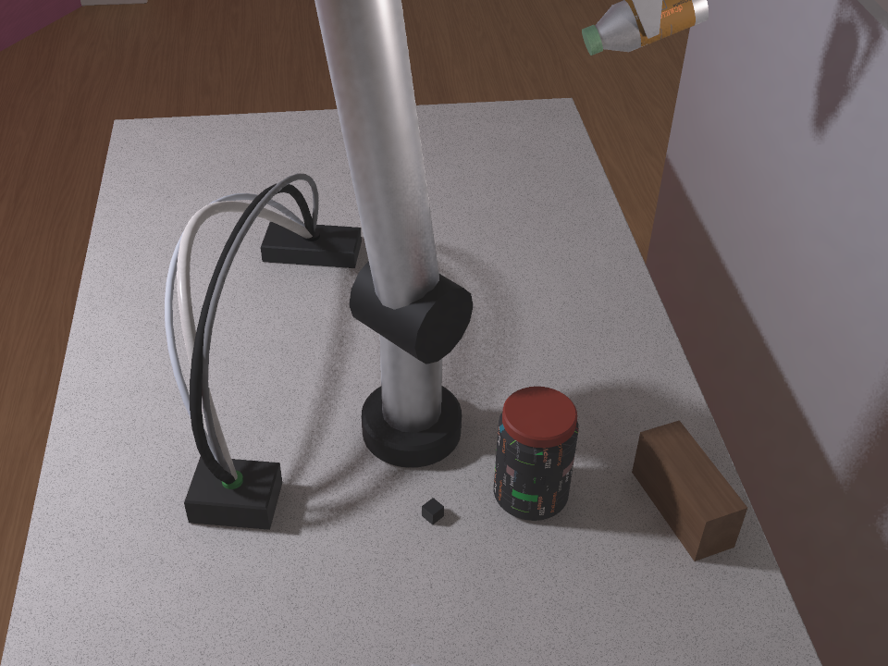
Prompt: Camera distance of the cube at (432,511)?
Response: approx. 107.1 cm

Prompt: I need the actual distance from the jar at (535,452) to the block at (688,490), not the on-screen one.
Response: approx. 16.3 cm

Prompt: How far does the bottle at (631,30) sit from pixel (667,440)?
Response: approx. 43.8 cm

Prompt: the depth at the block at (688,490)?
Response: approx. 103.6 cm

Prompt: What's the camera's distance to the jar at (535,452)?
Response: approx. 101.0 cm

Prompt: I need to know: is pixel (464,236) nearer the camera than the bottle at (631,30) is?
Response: no

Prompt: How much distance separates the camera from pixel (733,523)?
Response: approx. 103.0 cm

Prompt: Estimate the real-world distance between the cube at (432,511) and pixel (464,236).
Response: approx. 50.0 cm

